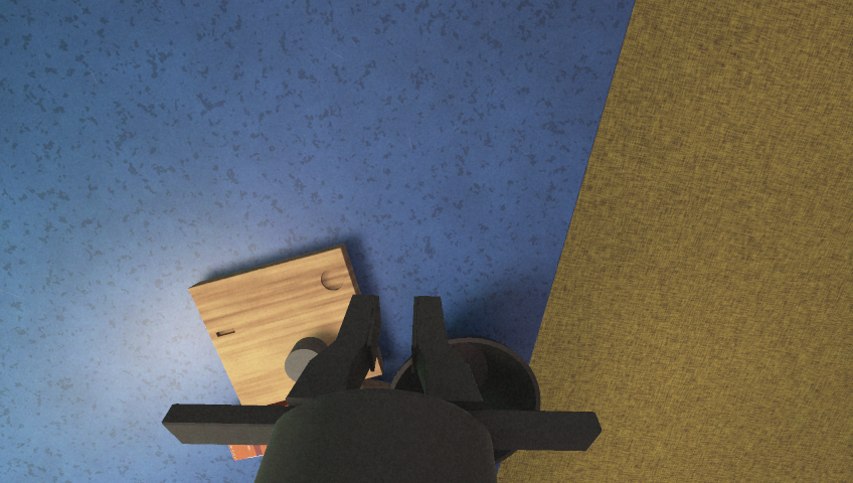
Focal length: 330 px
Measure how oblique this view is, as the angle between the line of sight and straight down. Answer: 13 deg
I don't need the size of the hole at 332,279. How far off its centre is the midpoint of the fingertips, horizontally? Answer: 2.9 inches
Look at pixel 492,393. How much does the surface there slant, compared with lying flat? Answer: 54 deg
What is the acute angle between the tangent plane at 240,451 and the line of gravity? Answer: 90 deg
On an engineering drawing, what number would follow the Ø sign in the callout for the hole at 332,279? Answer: 0.8 inches
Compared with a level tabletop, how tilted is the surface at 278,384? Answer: 0 deg
